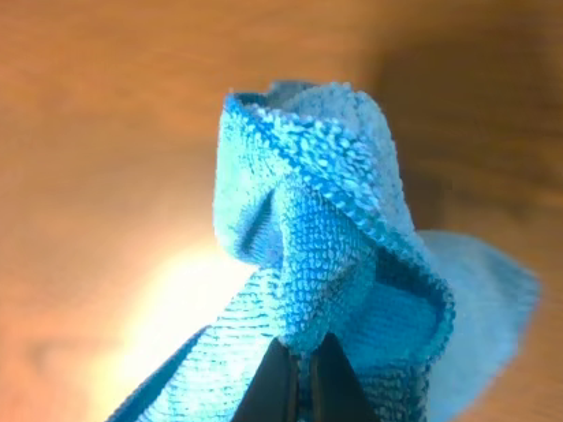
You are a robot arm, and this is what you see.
I need to know which is nearer the camera, the spot at (19, 309) or the spot at (439, 161).

the spot at (439, 161)

Okay, the spot at (105, 226) versus the spot at (525, 213): which one's closer to the camera?

the spot at (525, 213)

between the spot at (267, 6) and the spot at (47, 318) which is further from camera

the spot at (47, 318)

Give the depth of the spot at (30, 414) relative to the camera. Spell it out.

four hundred millimetres

Find the distance between the spot at (525, 213) and the spot at (439, 161). Spell it out.

sixty-five millimetres

Work out how far the spot at (267, 6) is from the spot at (30, 414). Spell it out.

four hundred millimetres

